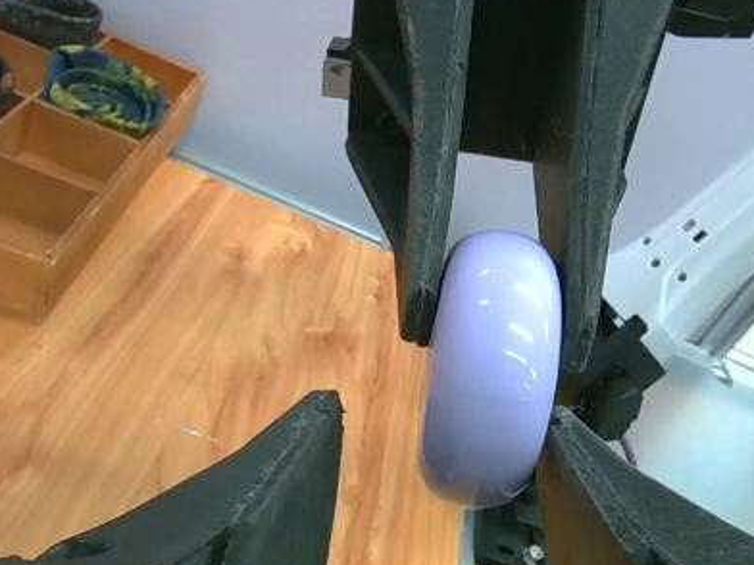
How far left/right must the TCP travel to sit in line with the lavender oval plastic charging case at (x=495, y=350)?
10 mm to the right
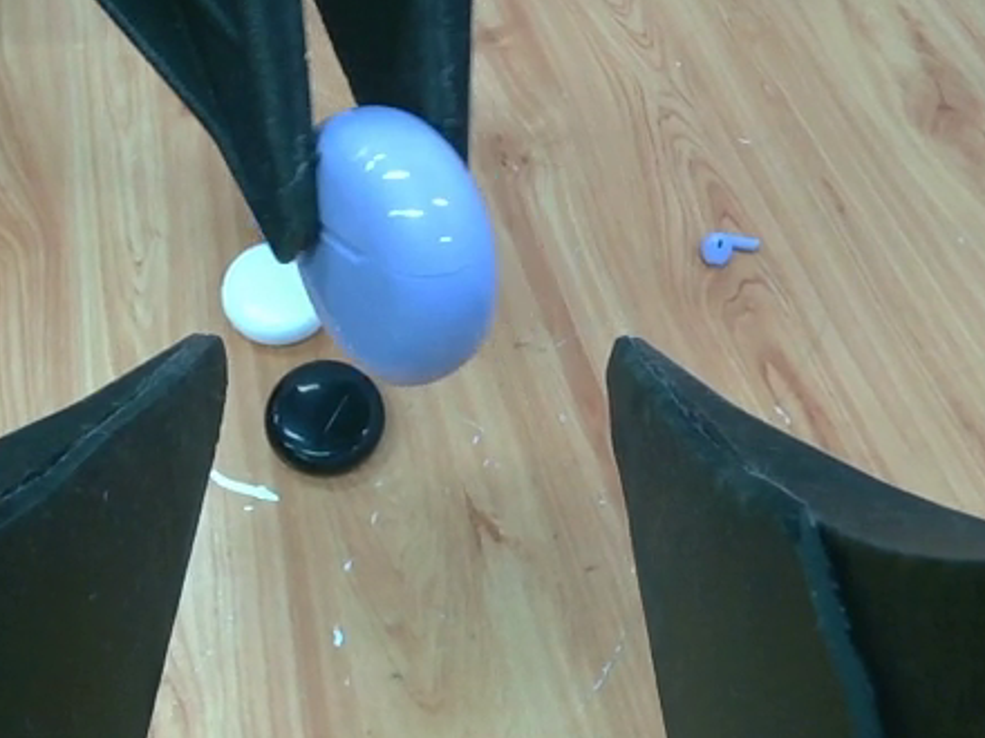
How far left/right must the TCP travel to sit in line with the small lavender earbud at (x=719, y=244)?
142 mm to the right
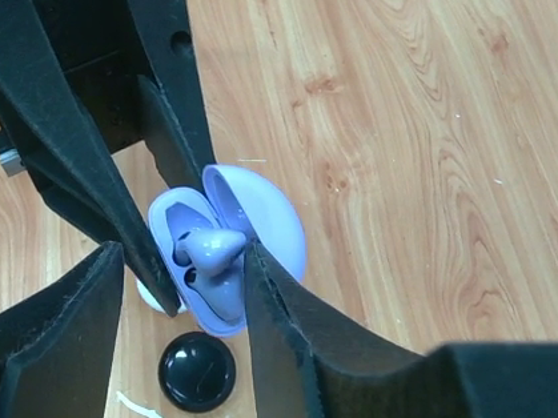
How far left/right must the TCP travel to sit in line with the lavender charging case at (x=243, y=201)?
17 mm to the right
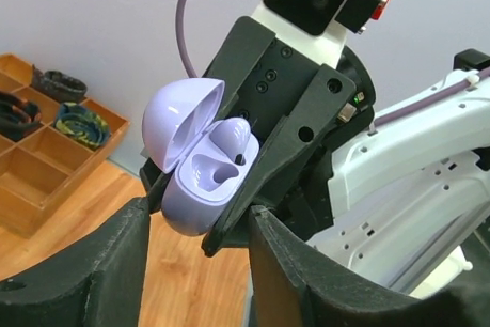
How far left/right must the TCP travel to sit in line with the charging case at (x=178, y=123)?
5 mm to the left
